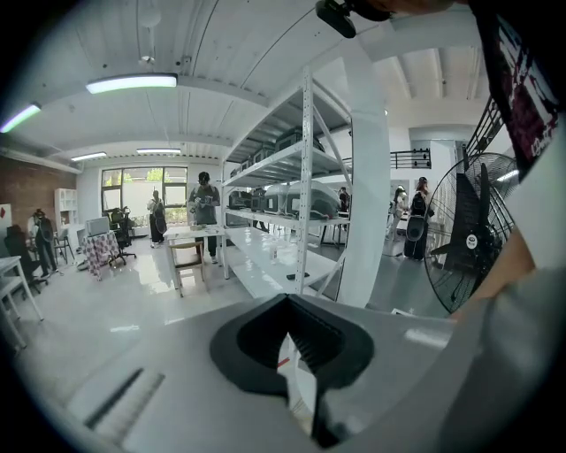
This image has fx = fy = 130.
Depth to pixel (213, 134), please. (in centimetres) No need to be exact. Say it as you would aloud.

two hundred sixty-six centimetres

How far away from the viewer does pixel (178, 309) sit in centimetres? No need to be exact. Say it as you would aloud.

one hundred ten centimetres

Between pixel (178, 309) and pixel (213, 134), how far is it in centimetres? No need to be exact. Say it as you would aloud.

three hundred sixty-one centimetres

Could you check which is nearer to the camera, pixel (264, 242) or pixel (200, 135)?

pixel (264, 242)

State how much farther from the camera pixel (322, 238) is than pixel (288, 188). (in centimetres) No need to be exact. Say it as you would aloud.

one hundred ninety-three centimetres

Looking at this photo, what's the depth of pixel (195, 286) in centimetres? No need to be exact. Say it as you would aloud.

one hundred fifty-six centimetres

